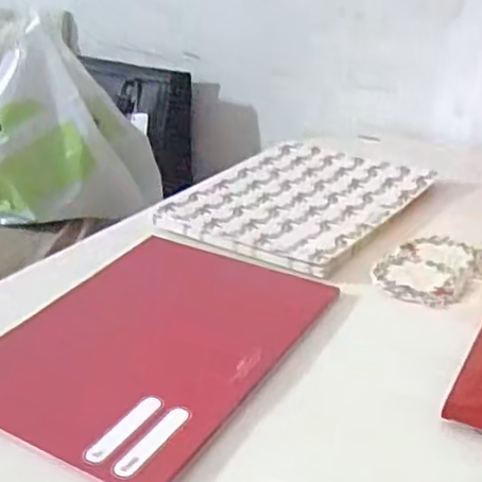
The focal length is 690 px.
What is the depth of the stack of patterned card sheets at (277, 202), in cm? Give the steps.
Endpoints: (153, 224), (436, 176)
Real size ≈ 28.0 cm
Apparent size = √((436 − 153)² + (224 − 176)²) = 287 px
Depth = focal length × real size / apparent size = 690 × 28.0 / 287 = 67.3 cm
